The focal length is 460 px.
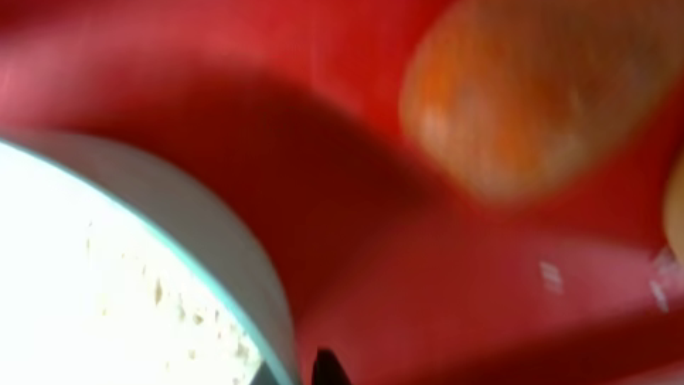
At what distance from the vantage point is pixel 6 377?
0.11m

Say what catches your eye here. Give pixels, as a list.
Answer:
- carrot (561, 68)

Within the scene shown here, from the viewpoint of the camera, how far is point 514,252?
130 mm

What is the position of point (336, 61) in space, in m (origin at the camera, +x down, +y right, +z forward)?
(-0.030, -0.002, 0.108)

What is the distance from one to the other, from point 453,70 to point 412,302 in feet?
0.21

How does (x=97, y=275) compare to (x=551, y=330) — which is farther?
(x=551, y=330)

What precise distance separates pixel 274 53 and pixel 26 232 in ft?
0.24

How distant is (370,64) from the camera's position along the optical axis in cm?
10.9

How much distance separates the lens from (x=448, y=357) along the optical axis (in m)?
0.14

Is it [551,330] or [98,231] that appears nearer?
[98,231]

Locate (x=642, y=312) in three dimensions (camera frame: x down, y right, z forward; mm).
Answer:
(36, 89, 142)

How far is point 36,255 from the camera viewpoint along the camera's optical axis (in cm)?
10.5

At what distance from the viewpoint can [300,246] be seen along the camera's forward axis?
0.403 ft

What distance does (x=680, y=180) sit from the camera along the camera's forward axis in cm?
12.8

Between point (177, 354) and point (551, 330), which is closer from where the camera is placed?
point (177, 354)

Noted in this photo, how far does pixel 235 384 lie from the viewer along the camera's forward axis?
0.379ft

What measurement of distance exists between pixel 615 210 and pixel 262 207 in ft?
0.31

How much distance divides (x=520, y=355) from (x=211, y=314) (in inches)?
3.70
